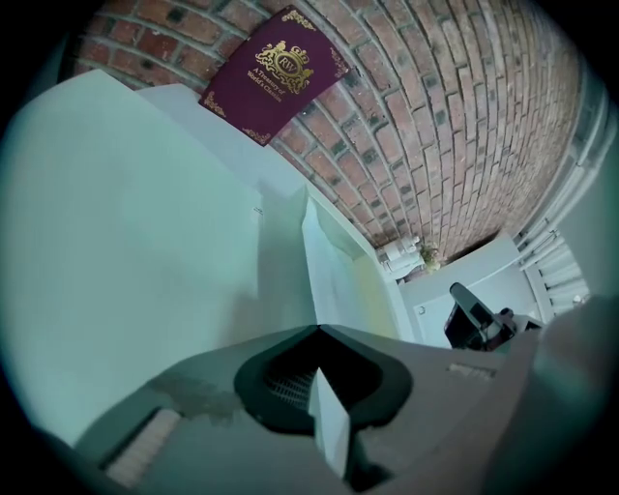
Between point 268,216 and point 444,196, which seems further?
point 444,196

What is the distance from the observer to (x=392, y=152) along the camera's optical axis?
0.320 m

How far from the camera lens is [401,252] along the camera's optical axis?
1.888 ft

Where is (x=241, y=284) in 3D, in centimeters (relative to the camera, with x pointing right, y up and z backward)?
(-6.1, -2.9, -11.5)

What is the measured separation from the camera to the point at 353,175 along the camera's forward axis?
37.8 cm

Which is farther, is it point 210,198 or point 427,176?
point 427,176

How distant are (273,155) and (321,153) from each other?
0.120m

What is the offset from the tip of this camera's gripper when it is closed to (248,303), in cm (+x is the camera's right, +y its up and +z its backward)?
(-6.2, 0.9, -0.3)

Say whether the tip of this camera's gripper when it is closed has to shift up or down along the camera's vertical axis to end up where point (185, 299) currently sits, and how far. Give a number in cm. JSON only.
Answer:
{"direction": "up", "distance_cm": 2.1}

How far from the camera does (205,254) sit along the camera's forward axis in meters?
0.100

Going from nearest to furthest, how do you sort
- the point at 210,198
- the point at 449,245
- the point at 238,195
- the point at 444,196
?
the point at 210,198 → the point at 238,195 → the point at 444,196 → the point at 449,245

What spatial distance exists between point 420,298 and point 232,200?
149.1 cm

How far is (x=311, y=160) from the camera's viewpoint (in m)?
0.329

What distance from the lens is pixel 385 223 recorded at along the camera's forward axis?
1.887ft

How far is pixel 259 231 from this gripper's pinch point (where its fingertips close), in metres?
0.111

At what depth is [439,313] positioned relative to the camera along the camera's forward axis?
106.0 centimetres

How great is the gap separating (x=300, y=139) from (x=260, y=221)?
9.84 inches

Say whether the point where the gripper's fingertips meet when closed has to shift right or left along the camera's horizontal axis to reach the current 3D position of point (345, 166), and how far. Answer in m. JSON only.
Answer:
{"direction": "right", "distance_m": 0.079}

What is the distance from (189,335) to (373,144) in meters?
0.459

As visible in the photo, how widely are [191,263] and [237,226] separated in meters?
0.059

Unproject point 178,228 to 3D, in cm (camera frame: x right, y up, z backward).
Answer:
(-10.4, 1.7, -8.8)

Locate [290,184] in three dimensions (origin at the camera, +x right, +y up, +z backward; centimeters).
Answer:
(-4.5, 13.4, -27.8)

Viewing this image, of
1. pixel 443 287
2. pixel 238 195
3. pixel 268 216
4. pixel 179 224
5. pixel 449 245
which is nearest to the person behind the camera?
pixel 179 224

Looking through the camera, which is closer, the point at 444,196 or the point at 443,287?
the point at 444,196

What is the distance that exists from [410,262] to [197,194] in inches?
30.71

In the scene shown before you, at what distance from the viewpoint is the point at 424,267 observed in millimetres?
698

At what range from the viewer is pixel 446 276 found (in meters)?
1.007
